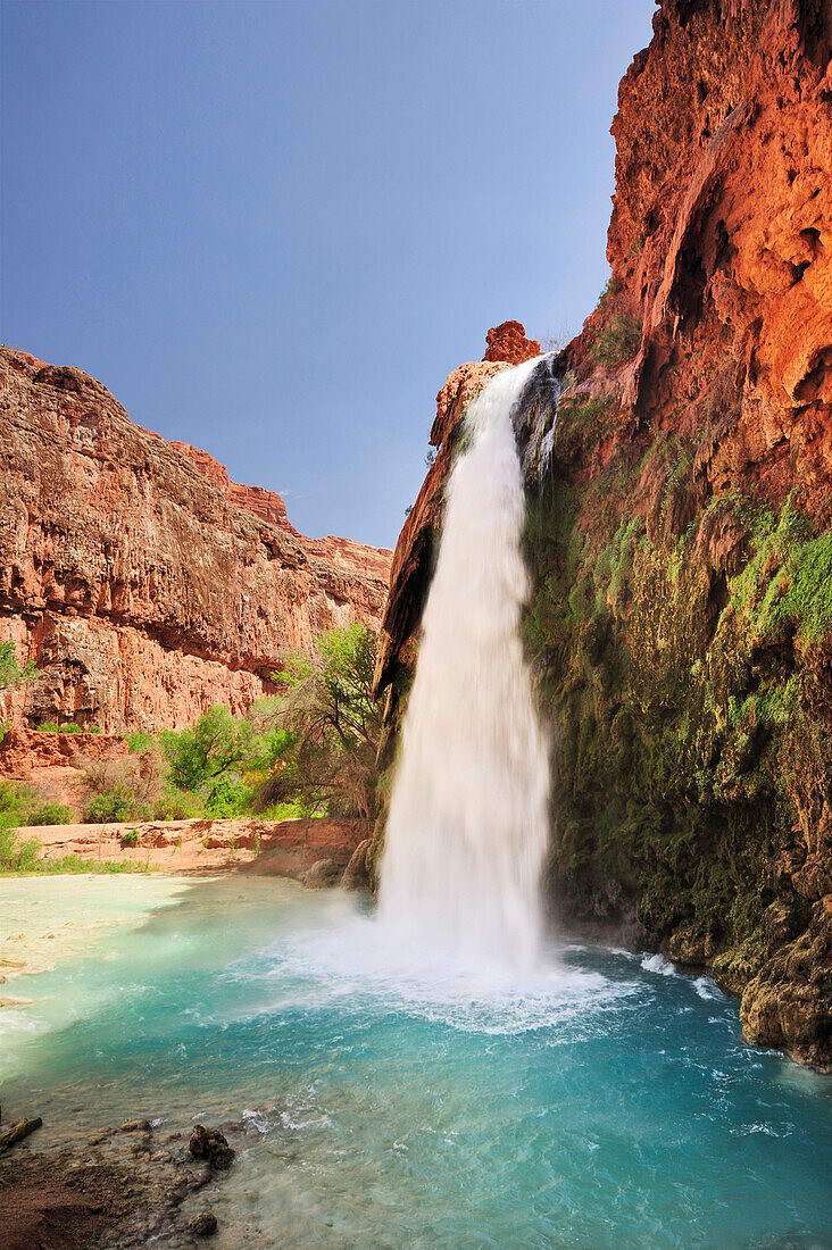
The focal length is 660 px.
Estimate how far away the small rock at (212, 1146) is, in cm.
403.9
